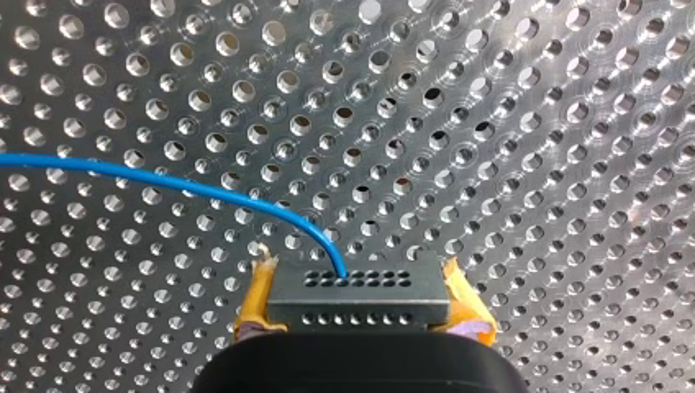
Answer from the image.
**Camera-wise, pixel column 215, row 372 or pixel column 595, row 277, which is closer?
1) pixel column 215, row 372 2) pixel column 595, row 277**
1

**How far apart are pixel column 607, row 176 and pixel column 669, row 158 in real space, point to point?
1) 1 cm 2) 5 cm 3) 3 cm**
3

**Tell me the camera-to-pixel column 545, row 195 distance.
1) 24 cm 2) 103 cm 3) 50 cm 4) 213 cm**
1

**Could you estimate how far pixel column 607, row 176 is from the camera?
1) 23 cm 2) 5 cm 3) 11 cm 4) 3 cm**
1

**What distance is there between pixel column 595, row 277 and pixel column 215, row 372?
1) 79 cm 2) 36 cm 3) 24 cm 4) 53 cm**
3

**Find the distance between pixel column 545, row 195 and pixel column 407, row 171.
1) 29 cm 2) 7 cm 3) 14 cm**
2

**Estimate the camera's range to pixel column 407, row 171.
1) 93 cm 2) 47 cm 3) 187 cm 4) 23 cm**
4

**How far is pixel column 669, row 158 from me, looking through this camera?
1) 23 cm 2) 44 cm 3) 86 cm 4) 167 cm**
1

